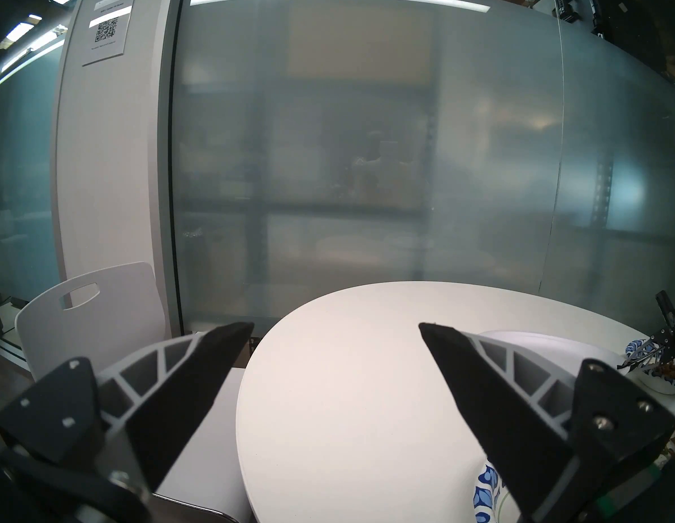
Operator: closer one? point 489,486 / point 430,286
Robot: point 489,486
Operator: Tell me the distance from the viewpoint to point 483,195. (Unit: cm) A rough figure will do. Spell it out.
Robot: eighty-seven centimetres
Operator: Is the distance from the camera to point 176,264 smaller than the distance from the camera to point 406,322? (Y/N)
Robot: N
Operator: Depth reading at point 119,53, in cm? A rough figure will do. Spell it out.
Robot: seventy-two centimetres
